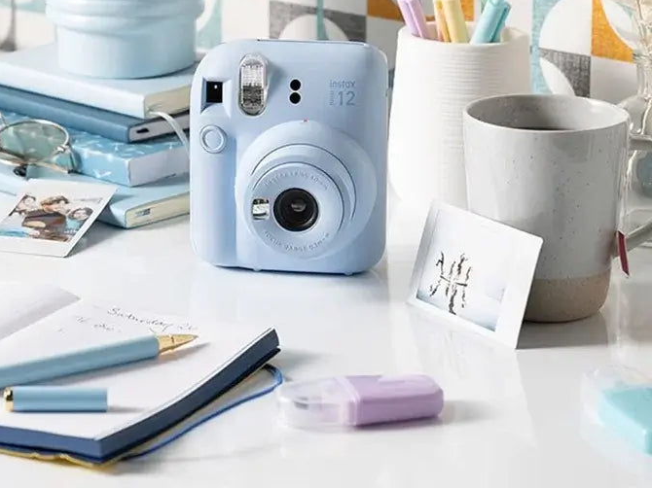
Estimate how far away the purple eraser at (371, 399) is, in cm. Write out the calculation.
Edges: (281, 406), (443, 394)
Physical span parallel to the image plane ≈ 7.2 cm
Apparent span = sqrt((443 - 281)^2 + (406 - 394)^2) = 162 px
Focal length ≈ 2920 px
Distance from the camera = focal length * physical span / apparent span = 2920 * 7.2 / 162 = 129.8 cm
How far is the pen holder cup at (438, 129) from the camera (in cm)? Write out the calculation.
Edges: (461, 43), (461, 207)
Physical span parallel to the image plane ≈ 8.7 cm
Apparent span = 207 - 43 = 164 px
Distance from the camera = focal length * physical span / apparent span = 2920 * 8.7 / 164 = 154.9 cm
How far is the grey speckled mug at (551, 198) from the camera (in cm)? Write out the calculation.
Edges: (546, 94), (546, 322)
Physical span parallel to the image plane ≈ 10.9 cm
Apparent span = 322 - 94 = 228 px
Distance from the camera = focal length * physical span / apparent span = 2920 * 10.9 / 228 = 139.6 cm
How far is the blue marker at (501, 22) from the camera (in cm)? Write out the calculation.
Edges: (508, 2), (493, 43)
Physical span parallel to the image plane ≈ 2.3 cm
Apparent span = sqrt((508 - 493)^2 + (43 - 2)^2) = 44 px
Distance from the camera = focal length * physical span / apparent span = 2920 * 2.3 / 44 = 152.6 cm
